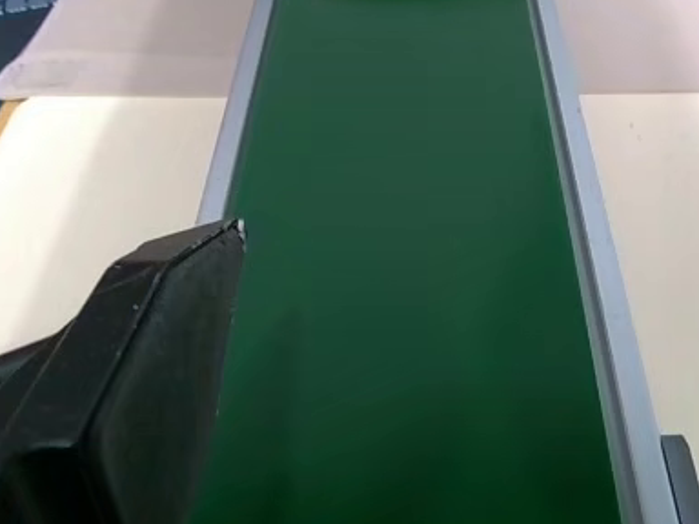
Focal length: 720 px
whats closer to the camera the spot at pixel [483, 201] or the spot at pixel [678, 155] The spot at pixel [483, 201]
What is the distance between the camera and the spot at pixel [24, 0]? 489 mm
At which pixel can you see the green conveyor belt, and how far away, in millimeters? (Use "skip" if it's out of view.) [401, 230], 149 mm
